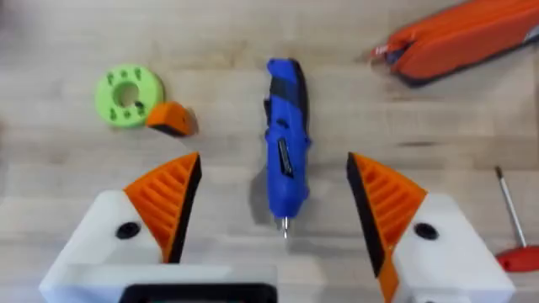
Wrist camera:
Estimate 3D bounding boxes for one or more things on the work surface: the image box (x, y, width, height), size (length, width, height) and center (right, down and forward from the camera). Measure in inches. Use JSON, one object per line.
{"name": "orange plastic block", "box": [146, 102, 49, 35], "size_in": [1.4, 1.1, 3.4], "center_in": [-4.6, -1.6, 14.9]}

